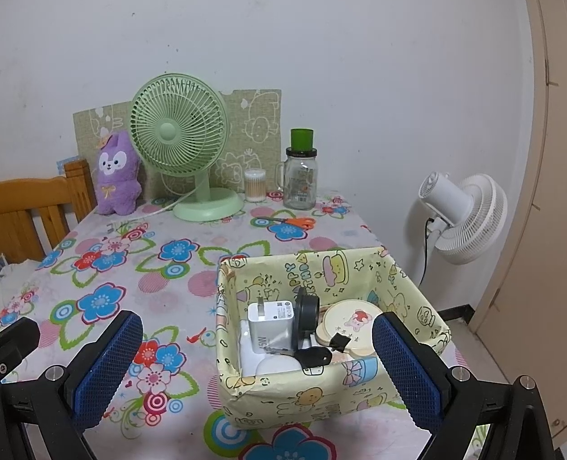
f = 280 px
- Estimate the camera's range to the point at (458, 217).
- 67.7 centimeters
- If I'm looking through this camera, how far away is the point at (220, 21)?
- 54.6 centimeters
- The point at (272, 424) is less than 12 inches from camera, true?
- yep
